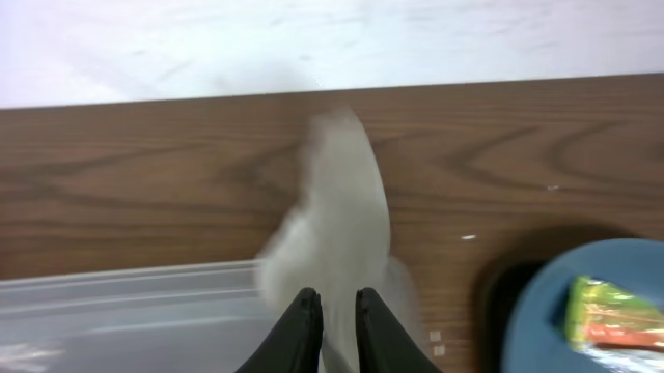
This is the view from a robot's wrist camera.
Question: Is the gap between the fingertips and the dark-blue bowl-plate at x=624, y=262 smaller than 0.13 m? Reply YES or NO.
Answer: NO

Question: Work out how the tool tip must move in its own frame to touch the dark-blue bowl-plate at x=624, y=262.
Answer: 0.191 m right, 0.069 m down and 0.105 m forward

